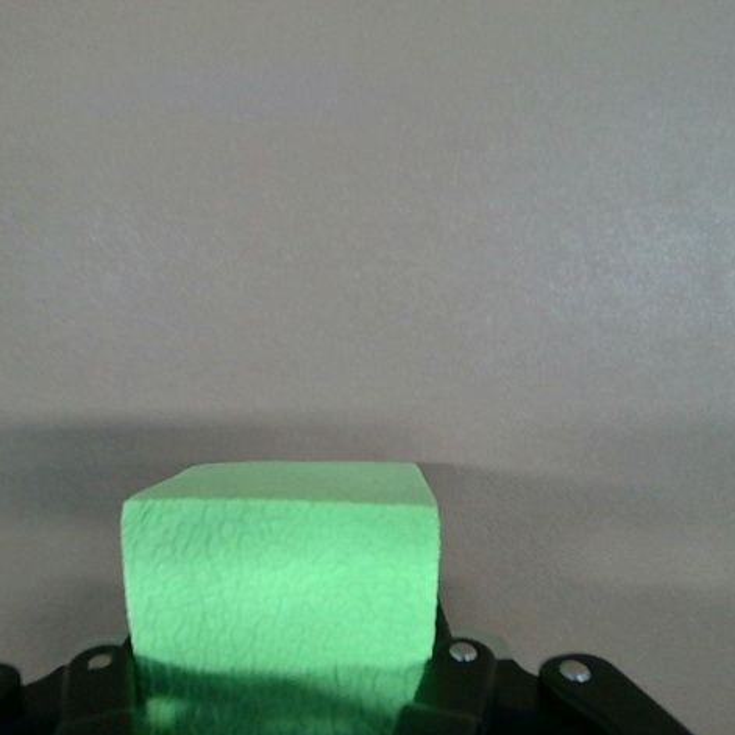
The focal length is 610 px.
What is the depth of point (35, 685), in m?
0.113
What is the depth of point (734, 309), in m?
0.173
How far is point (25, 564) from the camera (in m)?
0.200
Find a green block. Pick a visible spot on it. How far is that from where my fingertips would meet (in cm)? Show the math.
Where the fingertips would meet: pixel (301, 596), depth ~ 16.4 cm
Green block: pixel (283, 578), depth ~ 10.8 cm
Ahead = object depth - fingertip depth = 10.8 - 16.4 = -5.6 cm
Right of the fingertips ~ 0.0 cm
Down from the fingertips ~ -2.4 cm
Total distance = sqrt(ahead**2 + right**2 + down**2) = sqrt((-5.6)**2 + 0.0**2 + (-2.4)**2) = 6.1 cm
